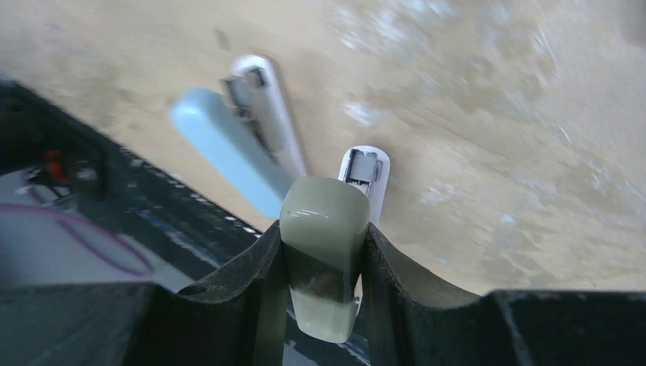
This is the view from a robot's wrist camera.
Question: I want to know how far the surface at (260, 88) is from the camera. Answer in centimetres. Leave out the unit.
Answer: 21.7

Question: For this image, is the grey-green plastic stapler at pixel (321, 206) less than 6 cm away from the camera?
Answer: no

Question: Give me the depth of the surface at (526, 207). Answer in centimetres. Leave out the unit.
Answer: 19.7

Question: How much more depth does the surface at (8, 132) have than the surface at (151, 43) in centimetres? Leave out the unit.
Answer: 6.4

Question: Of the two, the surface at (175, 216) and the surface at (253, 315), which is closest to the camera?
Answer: surface at (253, 315)

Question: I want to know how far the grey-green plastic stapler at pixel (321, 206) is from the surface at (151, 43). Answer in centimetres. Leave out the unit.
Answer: 22.9

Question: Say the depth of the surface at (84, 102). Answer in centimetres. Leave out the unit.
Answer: 31.2

